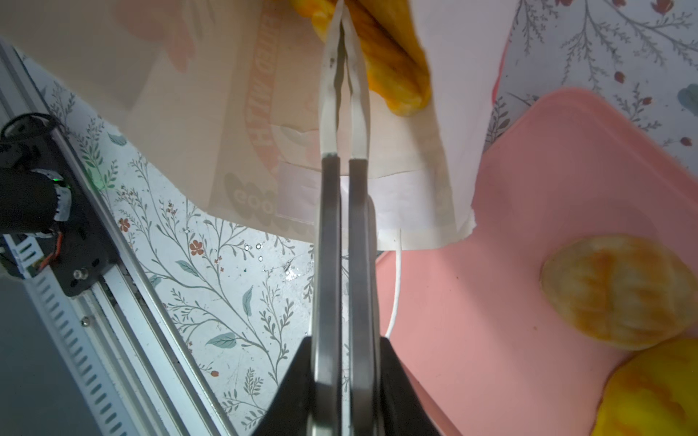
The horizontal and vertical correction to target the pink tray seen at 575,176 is 19.5 cm to the right and 2.0 cm up.
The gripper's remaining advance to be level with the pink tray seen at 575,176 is 13.2 cm.
